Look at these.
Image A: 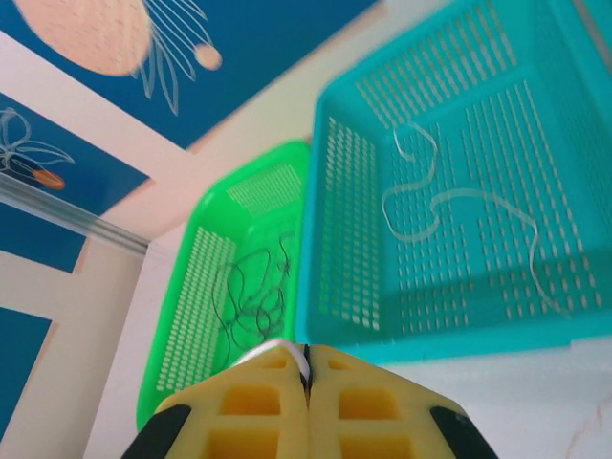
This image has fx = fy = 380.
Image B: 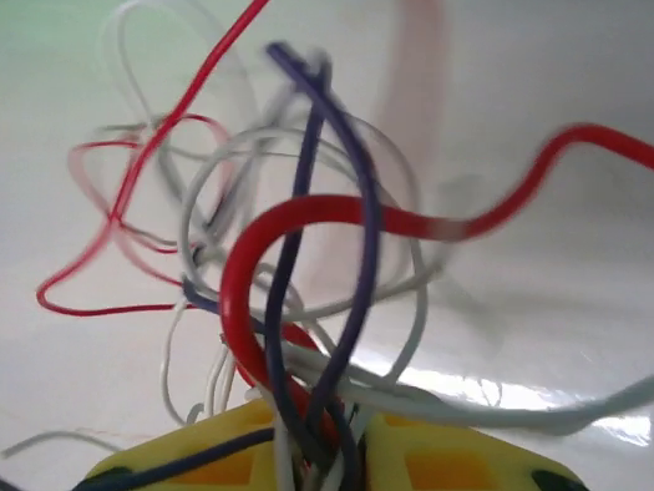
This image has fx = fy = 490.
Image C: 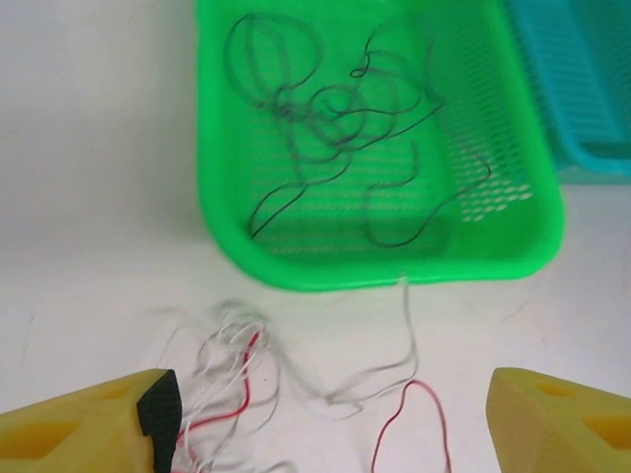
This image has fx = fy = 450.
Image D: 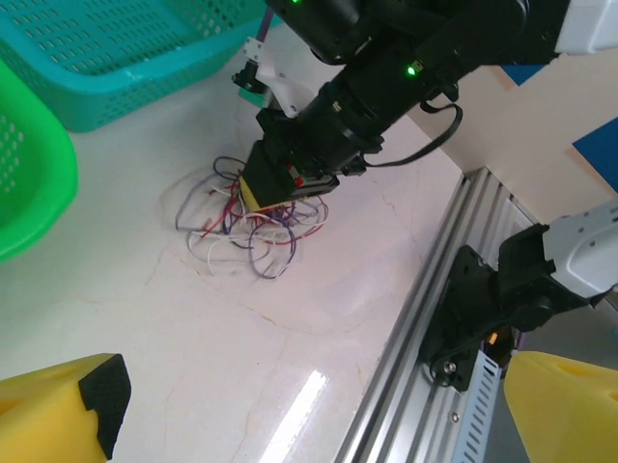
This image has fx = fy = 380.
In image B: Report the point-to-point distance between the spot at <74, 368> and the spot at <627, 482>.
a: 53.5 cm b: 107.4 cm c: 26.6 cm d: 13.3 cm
c
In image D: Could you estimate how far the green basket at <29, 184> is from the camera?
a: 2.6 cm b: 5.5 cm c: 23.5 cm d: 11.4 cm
c
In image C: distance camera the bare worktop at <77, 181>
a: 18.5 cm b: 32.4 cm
b
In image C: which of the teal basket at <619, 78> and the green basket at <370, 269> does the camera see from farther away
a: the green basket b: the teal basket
b
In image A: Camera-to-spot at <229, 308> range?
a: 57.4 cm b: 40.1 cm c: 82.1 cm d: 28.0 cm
a
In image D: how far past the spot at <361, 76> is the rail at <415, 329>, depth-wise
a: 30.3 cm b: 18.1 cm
b
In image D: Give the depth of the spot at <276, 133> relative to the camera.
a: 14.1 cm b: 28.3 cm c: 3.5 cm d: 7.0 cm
b
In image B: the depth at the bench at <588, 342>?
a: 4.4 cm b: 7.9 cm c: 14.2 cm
c
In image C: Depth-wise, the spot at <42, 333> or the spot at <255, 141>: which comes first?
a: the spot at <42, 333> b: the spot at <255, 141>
a
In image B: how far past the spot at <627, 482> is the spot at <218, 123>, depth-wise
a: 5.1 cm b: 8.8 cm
a
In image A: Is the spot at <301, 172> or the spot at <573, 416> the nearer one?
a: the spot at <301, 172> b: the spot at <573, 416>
b
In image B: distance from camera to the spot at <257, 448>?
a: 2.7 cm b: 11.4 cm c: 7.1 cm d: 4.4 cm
c
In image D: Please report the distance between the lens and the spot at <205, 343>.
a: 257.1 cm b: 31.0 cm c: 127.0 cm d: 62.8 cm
b
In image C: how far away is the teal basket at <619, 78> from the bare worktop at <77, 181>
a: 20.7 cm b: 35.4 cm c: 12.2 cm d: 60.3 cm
d
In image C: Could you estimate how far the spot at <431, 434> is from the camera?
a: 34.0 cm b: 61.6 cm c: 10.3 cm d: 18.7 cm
a
